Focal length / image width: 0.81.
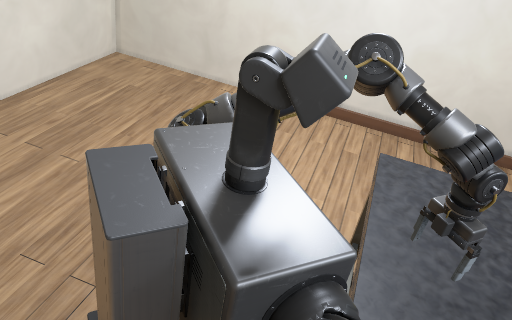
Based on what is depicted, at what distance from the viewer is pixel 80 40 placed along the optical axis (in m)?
3.767

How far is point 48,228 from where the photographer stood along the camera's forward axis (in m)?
2.145

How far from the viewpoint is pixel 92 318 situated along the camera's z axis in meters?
0.771

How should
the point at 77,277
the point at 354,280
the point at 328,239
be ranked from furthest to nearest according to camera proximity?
1. the point at 77,277
2. the point at 354,280
3. the point at 328,239

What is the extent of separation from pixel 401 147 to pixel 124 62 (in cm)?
274.9

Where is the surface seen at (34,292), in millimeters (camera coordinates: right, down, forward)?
(-971, 581, 1821)

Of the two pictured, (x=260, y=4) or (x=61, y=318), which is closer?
(x=61, y=318)

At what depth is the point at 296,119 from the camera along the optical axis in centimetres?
366.2

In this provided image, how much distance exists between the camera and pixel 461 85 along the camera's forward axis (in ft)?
11.073

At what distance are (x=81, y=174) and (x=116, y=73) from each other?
1.614 m

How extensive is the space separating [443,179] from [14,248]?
1.993 metres

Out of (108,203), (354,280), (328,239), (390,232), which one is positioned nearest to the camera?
(108,203)

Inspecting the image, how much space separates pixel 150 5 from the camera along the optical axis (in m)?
3.953

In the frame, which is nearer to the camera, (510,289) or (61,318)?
(510,289)

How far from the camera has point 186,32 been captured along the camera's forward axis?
3962 millimetres

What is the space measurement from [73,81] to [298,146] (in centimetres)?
202.6

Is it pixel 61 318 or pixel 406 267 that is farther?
pixel 61 318

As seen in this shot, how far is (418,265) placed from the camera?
4.160 ft

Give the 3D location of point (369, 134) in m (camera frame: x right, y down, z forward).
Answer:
(0.994, -0.223, 3.641)

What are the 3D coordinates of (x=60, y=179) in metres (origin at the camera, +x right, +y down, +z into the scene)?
(-1.169, 0.117, 2.484)

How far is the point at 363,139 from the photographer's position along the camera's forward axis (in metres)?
3.542

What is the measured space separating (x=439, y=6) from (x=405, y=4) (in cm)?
24.7

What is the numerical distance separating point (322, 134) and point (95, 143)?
1787mm
